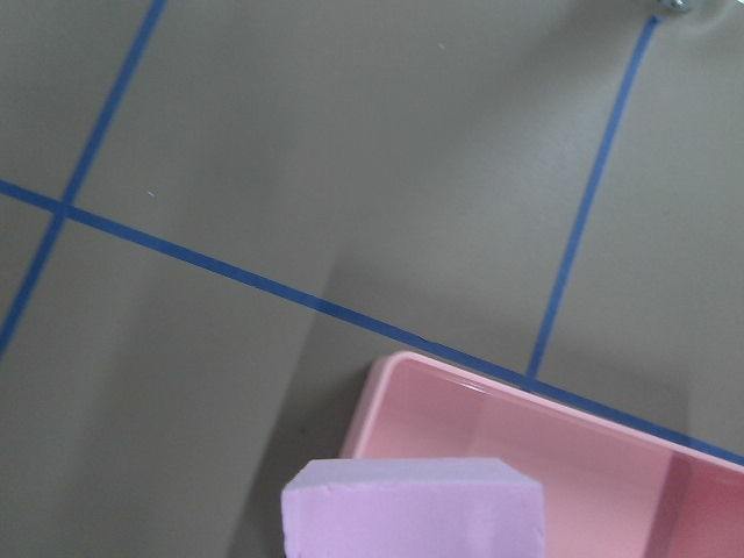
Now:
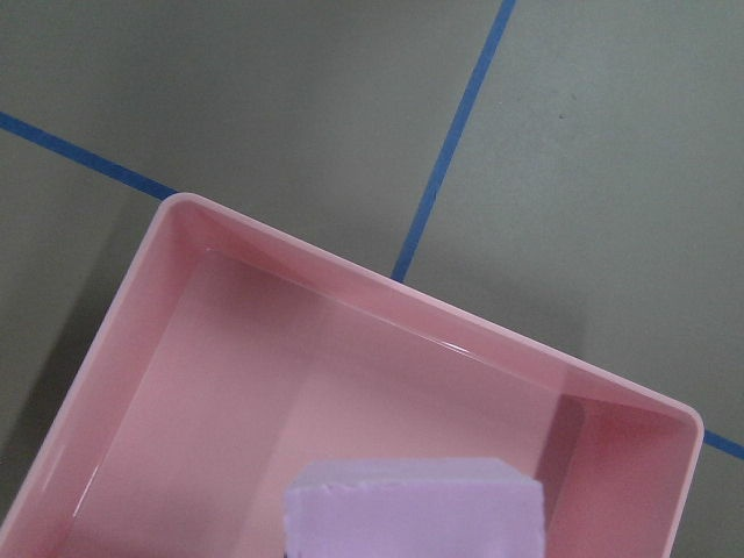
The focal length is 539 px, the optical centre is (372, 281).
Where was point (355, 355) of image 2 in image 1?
[503, 436]
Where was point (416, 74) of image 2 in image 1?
[539, 188]
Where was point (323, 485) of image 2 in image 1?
moved
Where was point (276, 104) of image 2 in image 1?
[425, 226]
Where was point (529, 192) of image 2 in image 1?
[639, 283]
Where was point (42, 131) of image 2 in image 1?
[240, 269]
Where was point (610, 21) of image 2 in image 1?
[704, 120]
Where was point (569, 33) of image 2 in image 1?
[668, 135]
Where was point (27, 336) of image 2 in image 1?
[245, 441]
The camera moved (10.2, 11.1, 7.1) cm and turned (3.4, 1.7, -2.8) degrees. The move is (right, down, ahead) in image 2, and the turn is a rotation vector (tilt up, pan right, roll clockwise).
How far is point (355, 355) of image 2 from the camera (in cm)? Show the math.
Match in image 1: (503, 436)
Lens distortion: small
Corrected for the turn = (503, 436) rotated by (-3.4, -1.7, 2.8) degrees = (480, 476)
Shift in x = 480 - 355 = 125 px
Pixels from centre = 480 - 372 = 108 px
Depth = (focal length * move right - pixels from centre * move ahead) / shift = (539 * 10.2 - 108 * 7.1) / 125 = (5497.8 - 766.8) / 125 = 4731 / 125 = 37.8 cm
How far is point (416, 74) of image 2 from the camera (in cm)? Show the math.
Match in image 1: (539, 188)
Lens distortion: small
Corrected for the turn = (539, 188) rotated by (-3.4, -1.7, 2.8) degrees = (524, 229)
Shift in y = 229 - 74 = 155 px
Pixels from centre = 229 - 281 = -52 px
Depth = (focal length * move down - pixels from centre * move ahead) / shift = (539 * 11.1 - (-52) * 7.1) / 155 = (5982.9 - (-369.2)) / 155 = 6352.1 / 155 = 41.0 cm
